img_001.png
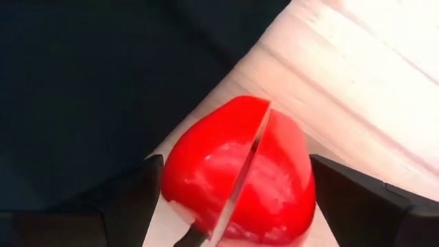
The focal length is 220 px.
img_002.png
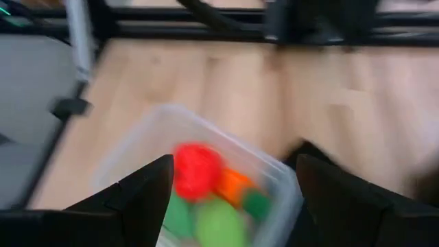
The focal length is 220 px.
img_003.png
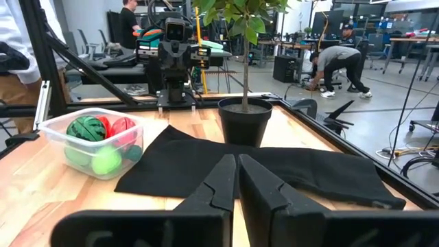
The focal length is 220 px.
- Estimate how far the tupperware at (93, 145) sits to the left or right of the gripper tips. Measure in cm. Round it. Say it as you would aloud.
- Left by twenty-one centimetres.
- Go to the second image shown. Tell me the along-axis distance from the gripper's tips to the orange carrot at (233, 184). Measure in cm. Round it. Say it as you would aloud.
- Ten centimetres.
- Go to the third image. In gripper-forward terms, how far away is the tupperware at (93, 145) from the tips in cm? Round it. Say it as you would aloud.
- Twenty-two centimetres.
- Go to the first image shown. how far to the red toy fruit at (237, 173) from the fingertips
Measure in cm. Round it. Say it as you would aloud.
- Four centimetres.
